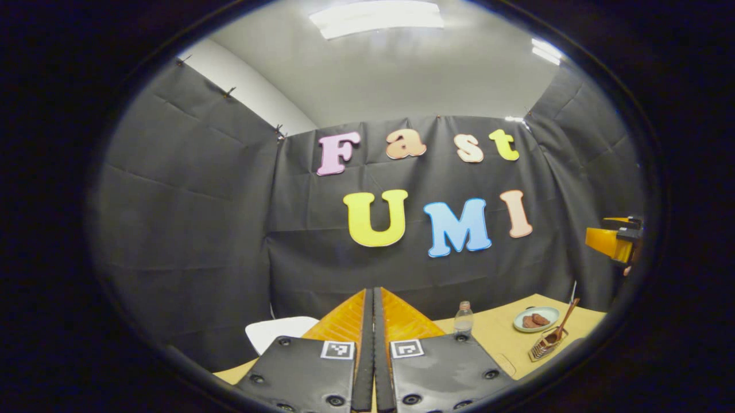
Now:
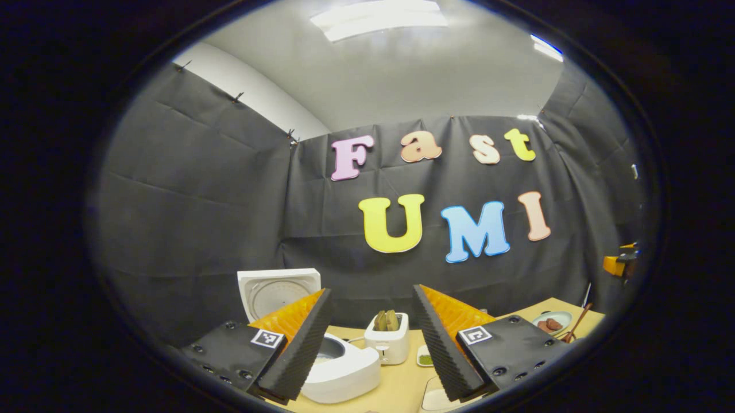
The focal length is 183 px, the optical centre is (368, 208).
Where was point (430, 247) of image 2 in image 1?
[412, 242]
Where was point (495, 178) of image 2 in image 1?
[478, 176]
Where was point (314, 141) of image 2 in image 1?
[301, 136]
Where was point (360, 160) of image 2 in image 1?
[346, 156]
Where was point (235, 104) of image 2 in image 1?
[226, 98]
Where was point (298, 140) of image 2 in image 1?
[285, 136]
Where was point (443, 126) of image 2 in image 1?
[428, 125]
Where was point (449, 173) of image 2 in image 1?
[433, 170]
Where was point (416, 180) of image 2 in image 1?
[400, 176]
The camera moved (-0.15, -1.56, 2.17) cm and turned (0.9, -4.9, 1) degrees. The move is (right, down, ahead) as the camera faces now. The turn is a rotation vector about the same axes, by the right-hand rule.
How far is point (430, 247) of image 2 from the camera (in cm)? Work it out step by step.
Same point in image 1: (412, 242)
Lens distortion: too large to triangulate
Depth ≈ 84.0 cm
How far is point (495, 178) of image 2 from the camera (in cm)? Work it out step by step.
Same point in image 1: (478, 176)
Lens distortion: too large to triangulate
Depth ≈ 82.1 cm
